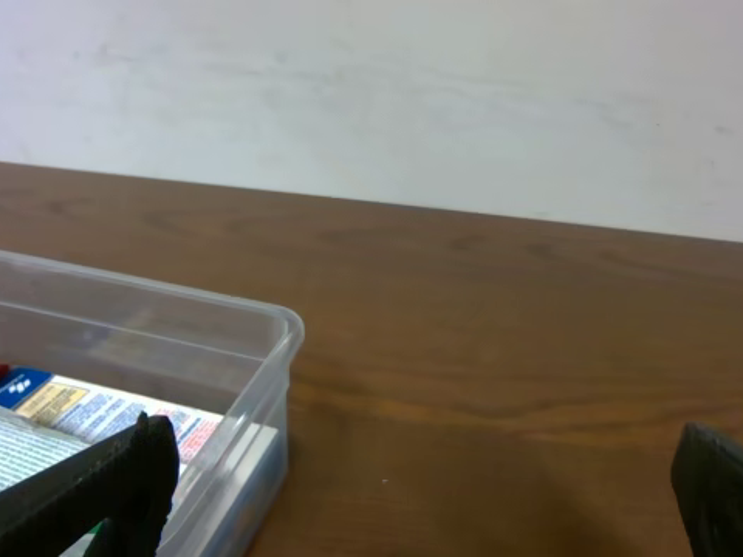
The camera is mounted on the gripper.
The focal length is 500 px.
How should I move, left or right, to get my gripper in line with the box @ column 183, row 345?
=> left
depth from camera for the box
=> 27.1 centimeters
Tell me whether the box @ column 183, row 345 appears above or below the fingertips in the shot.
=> above
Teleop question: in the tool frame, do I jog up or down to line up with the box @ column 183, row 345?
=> down
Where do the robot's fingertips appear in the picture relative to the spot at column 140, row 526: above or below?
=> above
